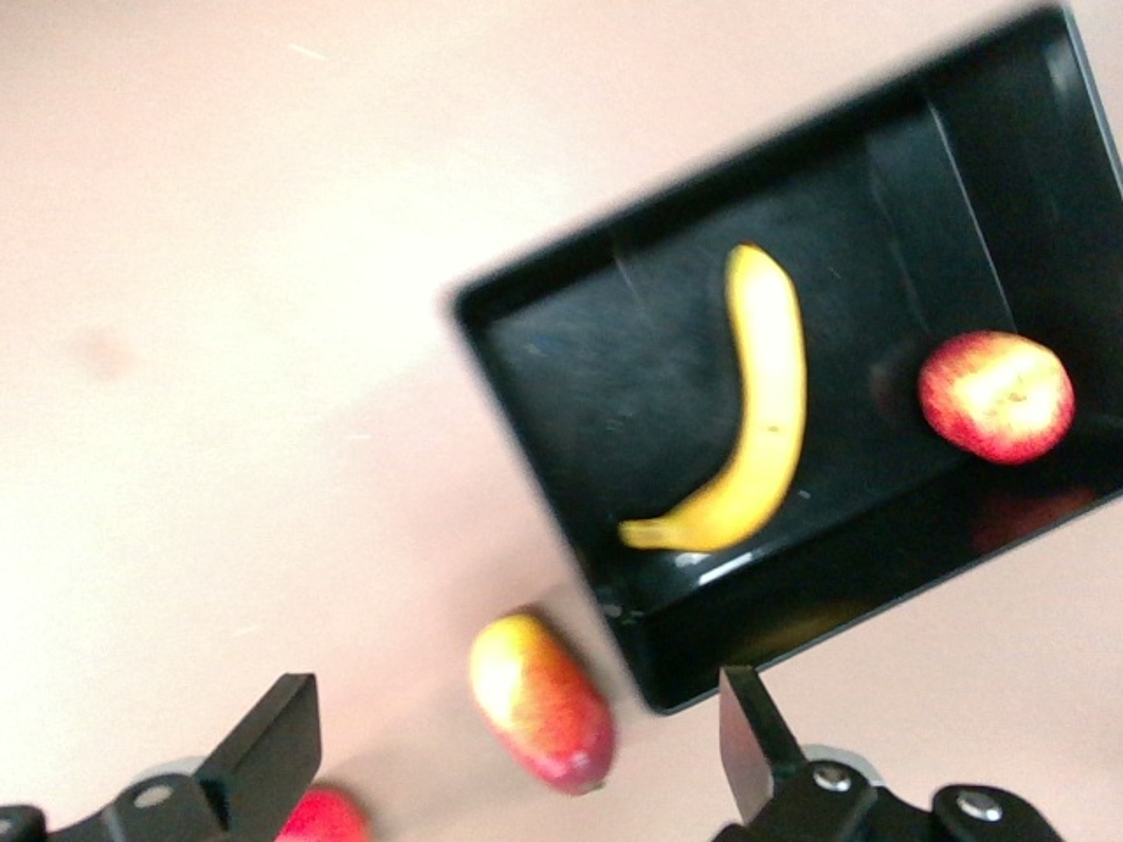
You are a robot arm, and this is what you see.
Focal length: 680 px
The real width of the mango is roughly 0.065 meters.
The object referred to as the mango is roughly 0.117 meters long.
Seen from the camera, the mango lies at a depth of 0.397 meters.
